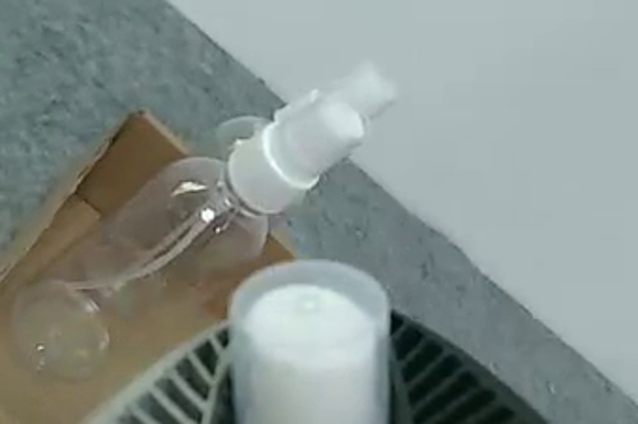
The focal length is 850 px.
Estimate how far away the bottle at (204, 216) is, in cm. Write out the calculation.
True size ≈ 13.3 cm
Endpoints: (20, 348), (354, 109)
Size in the image = √((354 − 20)² + (348 − 109)²) = 411 px
Distance = focal length × true size / size in the image = 850 × 13.3 / 411 = 27.5 cm
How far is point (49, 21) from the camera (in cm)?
35.9
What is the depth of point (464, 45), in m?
0.52
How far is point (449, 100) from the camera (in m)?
0.55
